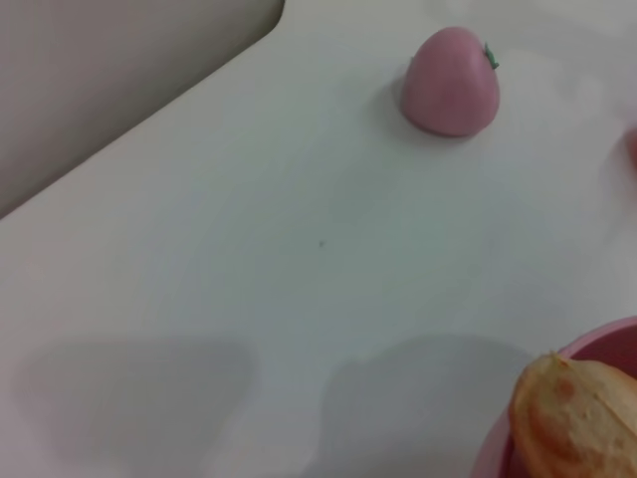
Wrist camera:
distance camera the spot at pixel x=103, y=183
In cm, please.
Approximately 34.7 cm
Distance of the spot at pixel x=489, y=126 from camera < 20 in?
Yes
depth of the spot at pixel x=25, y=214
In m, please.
Approximately 0.332 m
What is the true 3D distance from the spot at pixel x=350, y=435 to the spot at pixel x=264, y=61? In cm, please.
Approximately 25.2 cm
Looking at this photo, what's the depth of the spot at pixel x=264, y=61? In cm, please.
Approximately 41.0 cm
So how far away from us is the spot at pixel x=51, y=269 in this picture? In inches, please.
Approximately 12.4 in
